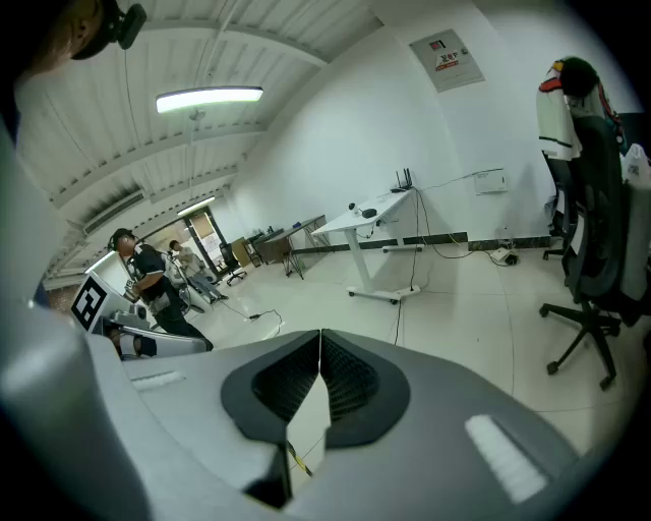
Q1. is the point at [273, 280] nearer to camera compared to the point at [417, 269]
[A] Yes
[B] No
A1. [B]

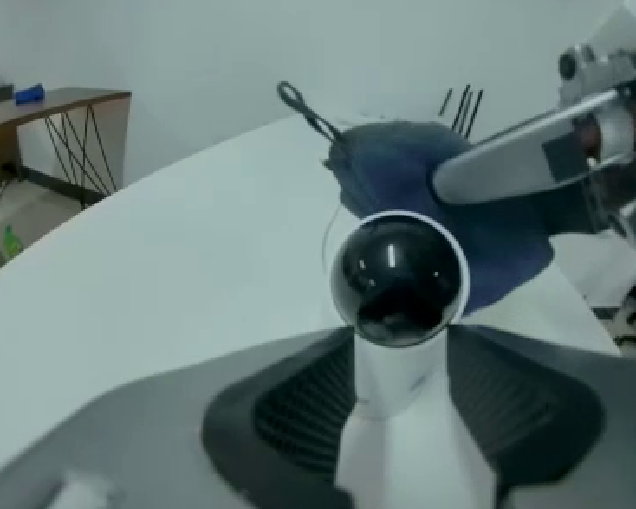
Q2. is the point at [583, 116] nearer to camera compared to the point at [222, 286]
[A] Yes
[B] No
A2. [A]

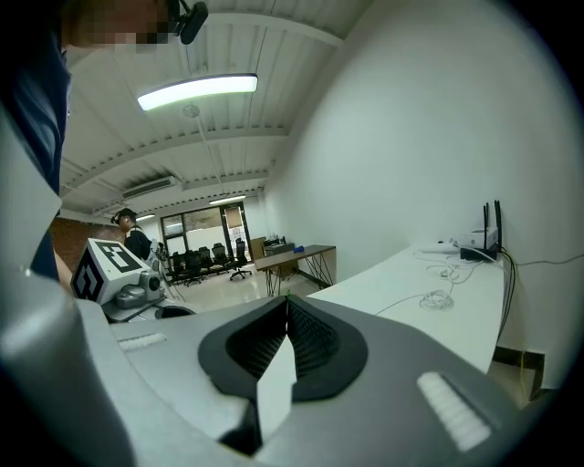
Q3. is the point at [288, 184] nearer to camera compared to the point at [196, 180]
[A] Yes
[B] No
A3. [A]

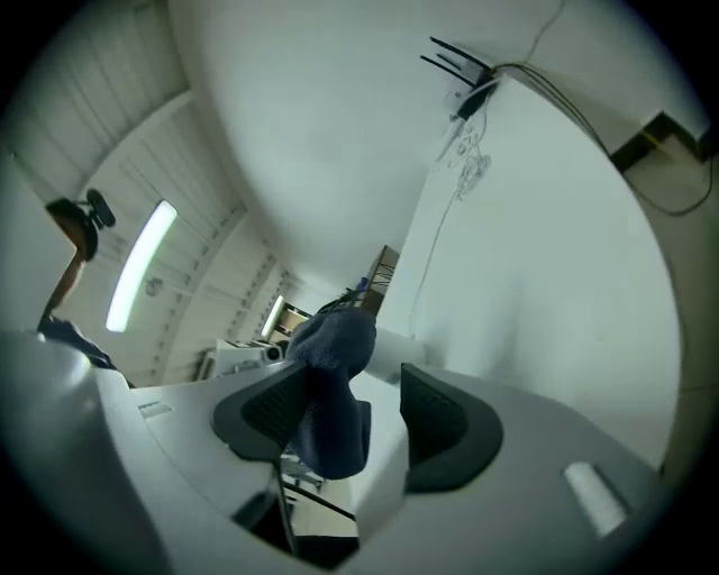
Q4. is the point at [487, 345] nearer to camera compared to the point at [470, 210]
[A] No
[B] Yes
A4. [B]

